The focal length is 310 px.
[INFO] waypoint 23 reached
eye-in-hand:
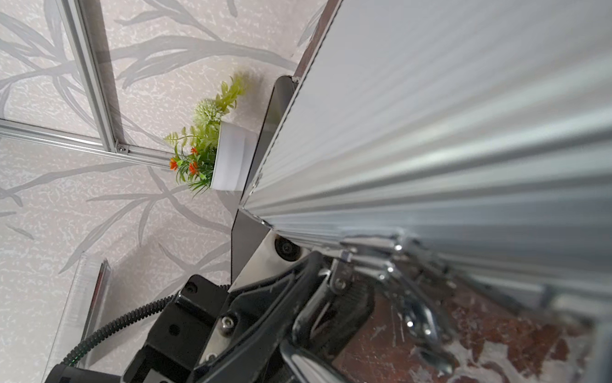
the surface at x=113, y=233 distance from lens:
73 centimeters
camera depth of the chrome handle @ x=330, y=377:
9 centimeters
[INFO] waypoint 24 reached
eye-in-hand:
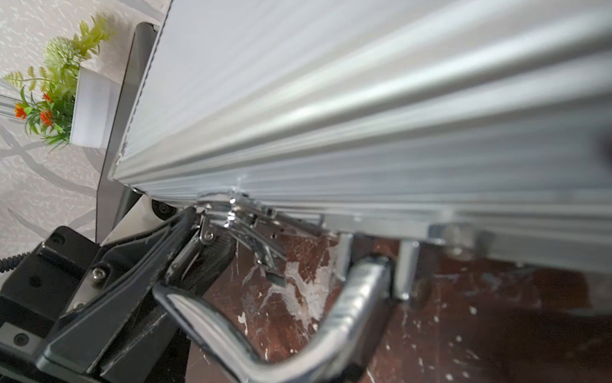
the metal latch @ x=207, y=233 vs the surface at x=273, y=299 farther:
the surface at x=273, y=299
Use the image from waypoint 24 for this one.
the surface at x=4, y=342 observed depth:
11 centimeters
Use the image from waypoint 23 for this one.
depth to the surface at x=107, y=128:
70 centimeters
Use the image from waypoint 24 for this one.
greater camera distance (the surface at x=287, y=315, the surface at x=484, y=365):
the surface at x=287, y=315
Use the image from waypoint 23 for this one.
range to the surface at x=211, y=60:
60 centimeters
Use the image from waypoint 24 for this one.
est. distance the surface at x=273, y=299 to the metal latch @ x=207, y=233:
9 centimeters
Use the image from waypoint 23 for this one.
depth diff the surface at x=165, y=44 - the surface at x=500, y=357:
40 centimeters
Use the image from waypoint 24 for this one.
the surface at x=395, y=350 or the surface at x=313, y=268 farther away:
the surface at x=313, y=268
